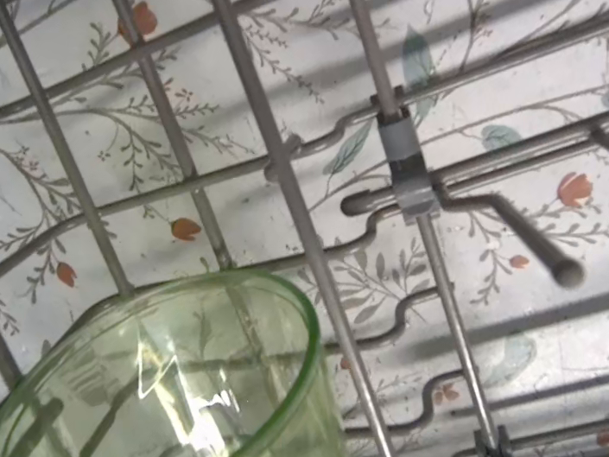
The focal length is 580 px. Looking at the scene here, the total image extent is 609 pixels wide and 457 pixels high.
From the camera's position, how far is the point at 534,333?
0.224 metres

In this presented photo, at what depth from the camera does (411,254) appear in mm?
220

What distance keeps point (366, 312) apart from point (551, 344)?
0.228 feet

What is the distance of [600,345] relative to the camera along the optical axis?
222mm

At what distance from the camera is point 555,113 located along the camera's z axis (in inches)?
7.76

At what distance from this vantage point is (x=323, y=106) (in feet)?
0.675

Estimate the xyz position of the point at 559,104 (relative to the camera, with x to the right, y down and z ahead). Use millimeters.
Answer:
(85, -39, 196)

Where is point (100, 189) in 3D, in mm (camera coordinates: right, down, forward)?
(-81, -15, 227)

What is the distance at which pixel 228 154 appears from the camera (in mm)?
216

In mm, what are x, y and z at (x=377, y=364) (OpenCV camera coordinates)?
(28, 50, 236)

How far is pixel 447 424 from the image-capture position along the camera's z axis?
24.1 cm

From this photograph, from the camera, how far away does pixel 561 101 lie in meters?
0.196

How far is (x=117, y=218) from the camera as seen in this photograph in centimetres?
23.0

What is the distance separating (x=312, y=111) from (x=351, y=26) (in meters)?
0.031

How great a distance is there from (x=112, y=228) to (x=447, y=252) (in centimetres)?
13.1

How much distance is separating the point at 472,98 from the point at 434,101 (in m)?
0.012
